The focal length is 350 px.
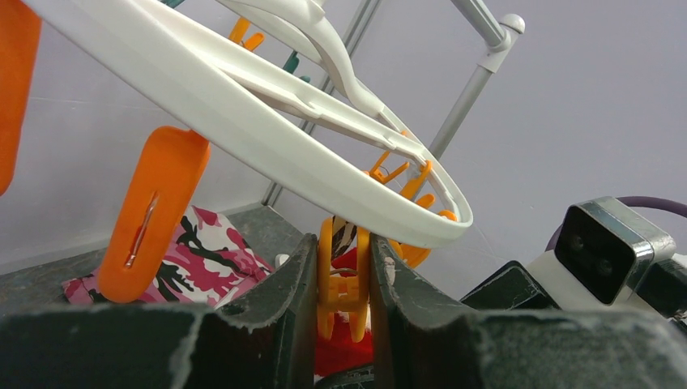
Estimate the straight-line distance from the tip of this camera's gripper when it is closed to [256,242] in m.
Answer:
0.660

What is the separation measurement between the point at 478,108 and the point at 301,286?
719 mm

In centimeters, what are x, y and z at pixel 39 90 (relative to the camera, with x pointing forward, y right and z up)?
(38.8, -34.7, 11.8)

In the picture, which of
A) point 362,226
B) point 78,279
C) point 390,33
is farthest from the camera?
point 390,33

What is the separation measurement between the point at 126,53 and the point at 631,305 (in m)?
0.227

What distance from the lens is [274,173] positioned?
100 millimetres

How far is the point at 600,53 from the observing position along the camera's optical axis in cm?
62.2

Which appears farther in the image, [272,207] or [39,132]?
[272,207]

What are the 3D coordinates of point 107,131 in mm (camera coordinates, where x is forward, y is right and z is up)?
(481, -336, 89)

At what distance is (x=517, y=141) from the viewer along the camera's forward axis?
699 millimetres

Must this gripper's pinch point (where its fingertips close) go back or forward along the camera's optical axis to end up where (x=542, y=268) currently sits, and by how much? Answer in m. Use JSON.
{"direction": "forward", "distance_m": 0.048}

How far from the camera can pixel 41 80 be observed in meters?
0.385

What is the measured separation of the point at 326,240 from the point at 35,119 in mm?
463

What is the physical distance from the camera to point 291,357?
0.234ft

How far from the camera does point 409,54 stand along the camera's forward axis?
0.762 metres

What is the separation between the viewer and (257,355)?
48mm

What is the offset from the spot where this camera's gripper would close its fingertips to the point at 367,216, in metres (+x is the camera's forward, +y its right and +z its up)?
(-0.033, 0.008, 0.012)

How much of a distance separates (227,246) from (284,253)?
0.160m

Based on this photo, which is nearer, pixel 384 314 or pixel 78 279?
pixel 384 314

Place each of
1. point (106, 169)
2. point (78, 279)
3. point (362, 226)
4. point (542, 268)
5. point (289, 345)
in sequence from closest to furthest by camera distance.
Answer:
point (289, 345)
point (362, 226)
point (542, 268)
point (78, 279)
point (106, 169)

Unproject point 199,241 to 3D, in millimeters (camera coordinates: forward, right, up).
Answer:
(628, -269, -82)

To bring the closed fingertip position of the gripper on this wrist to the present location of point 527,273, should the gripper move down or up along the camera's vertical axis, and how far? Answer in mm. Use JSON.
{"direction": "down", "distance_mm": 25}

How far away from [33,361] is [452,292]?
0.834 meters

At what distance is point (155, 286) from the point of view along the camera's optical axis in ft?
1.608

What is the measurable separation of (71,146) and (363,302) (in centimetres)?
50.5

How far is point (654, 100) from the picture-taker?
598 mm

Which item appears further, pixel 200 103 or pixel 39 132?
pixel 39 132
